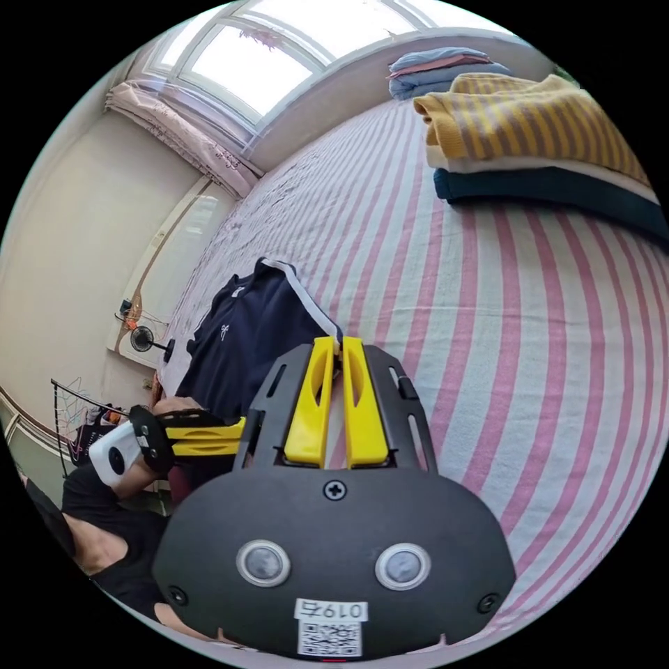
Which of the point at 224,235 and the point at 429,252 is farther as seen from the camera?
the point at 224,235

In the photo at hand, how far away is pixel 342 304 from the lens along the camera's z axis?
0.679 feet

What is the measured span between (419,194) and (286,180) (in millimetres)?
820

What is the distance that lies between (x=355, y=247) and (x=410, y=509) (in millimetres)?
250

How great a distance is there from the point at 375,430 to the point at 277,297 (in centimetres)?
24.4

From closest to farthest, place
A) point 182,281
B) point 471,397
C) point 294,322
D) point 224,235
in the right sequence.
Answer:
1. point 471,397
2. point 294,322
3. point 224,235
4. point 182,281

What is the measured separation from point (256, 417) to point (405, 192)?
298mm

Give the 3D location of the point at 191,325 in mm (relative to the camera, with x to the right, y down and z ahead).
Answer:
(-689, -74, 788)

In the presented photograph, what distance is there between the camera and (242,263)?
1.846 ft

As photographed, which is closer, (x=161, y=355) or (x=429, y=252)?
(x=429, y=252)

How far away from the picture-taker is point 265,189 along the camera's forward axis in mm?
945

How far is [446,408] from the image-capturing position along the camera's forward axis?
0.110m

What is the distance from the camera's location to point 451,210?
0.522 feet

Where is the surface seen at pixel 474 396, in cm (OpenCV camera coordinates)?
(8.6, 3.5, 10.1)

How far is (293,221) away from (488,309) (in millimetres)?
445

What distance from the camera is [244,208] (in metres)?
1.158

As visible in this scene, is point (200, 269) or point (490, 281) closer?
point (490, 281)

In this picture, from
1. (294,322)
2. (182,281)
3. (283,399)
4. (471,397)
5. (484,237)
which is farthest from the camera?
(182,281)

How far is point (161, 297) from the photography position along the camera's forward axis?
3.955 feet

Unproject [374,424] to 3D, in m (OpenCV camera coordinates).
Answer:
(0.014, 0.031, 0.069)

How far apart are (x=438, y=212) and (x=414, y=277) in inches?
3.59

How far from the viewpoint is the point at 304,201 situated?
1.395 ft

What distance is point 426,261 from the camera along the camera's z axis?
6.29 inches
